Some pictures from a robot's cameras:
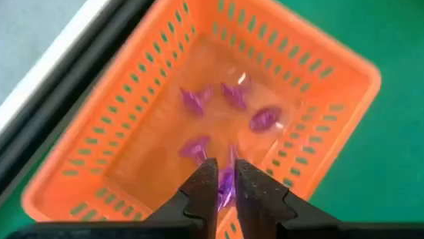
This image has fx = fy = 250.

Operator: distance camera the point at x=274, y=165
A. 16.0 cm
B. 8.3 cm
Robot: A
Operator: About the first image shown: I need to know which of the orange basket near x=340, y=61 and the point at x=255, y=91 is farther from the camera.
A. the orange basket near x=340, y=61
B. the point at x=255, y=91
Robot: B
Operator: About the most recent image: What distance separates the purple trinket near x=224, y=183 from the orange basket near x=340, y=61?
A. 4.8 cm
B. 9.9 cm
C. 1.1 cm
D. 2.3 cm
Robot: B
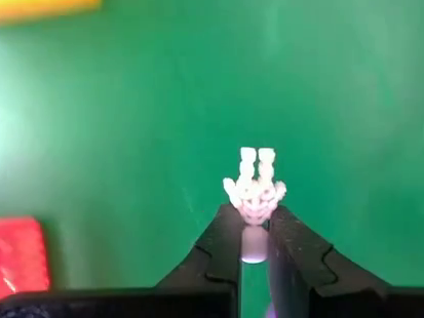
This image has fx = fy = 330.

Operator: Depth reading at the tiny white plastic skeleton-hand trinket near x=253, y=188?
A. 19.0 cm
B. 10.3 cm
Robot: B
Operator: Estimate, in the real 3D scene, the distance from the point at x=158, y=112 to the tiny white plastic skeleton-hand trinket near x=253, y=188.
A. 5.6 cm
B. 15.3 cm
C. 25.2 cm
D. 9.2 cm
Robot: D
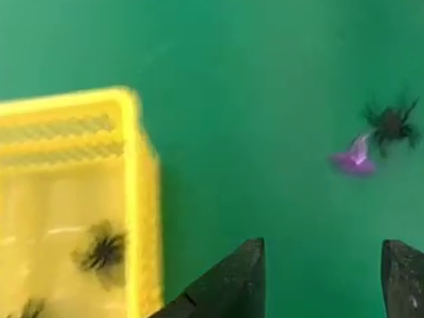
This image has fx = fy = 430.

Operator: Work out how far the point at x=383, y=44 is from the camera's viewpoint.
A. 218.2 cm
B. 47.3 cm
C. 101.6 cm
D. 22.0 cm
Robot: D
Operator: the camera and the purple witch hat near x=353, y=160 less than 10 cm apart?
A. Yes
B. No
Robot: B
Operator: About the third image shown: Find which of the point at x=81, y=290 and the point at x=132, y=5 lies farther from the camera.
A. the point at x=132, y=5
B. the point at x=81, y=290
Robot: A
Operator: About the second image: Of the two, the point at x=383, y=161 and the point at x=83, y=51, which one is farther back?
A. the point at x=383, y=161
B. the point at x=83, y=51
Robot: B
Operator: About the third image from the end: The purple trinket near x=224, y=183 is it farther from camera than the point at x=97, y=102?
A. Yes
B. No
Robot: A
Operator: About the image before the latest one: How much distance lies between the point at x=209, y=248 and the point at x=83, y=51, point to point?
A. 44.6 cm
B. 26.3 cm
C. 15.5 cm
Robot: C
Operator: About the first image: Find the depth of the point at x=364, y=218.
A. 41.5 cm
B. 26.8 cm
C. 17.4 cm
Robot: C
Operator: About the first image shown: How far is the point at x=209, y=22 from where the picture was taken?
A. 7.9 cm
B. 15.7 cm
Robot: B
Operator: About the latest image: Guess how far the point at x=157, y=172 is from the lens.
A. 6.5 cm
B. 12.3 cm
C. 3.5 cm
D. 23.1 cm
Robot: D
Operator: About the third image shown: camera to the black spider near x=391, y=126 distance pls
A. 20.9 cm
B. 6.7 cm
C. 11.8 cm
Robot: A
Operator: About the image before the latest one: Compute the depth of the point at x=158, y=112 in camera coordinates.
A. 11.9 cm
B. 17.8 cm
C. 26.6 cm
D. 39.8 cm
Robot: B
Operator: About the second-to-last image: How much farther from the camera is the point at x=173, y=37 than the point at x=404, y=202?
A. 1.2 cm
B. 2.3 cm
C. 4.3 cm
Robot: B
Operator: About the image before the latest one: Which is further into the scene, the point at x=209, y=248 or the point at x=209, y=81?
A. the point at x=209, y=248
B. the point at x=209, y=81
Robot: B
